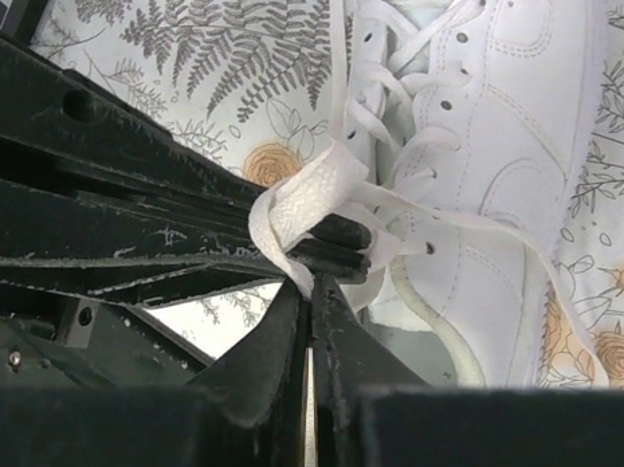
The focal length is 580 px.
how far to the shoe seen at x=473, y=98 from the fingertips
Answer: 4 in
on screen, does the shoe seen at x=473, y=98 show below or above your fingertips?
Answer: above
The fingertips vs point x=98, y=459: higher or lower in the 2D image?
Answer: higher
